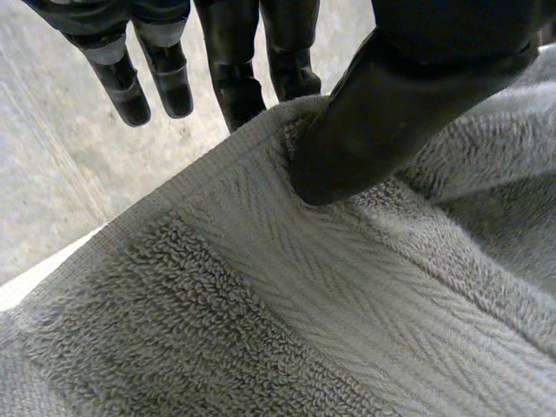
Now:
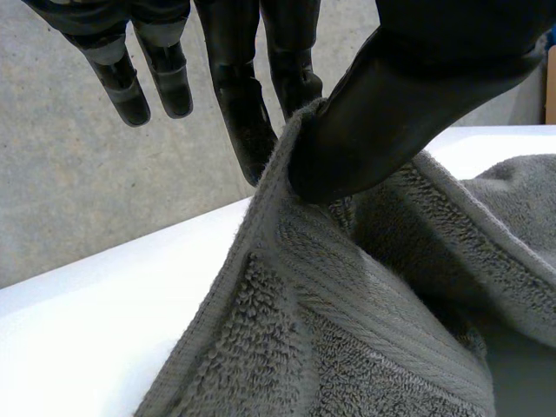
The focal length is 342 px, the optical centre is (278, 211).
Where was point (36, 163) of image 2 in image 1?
out of view
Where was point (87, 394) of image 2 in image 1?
out of view
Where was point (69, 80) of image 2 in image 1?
out of view
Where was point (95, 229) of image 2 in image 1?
out of view
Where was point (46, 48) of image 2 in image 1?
out of view
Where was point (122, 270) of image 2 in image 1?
out of view
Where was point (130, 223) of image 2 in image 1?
out of view
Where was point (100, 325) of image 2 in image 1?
out of view
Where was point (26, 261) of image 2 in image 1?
out of view
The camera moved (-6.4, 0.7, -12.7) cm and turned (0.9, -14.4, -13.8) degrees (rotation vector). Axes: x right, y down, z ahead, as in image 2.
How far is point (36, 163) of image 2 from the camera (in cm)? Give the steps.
Match in image 1: out of view, so can't triangulate
Depth by eye ≈ 55.8 cm
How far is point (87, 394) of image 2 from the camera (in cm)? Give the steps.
Match in image 1: out of view, so can't triangulate
Depth by eye ≈ 31.1 cm
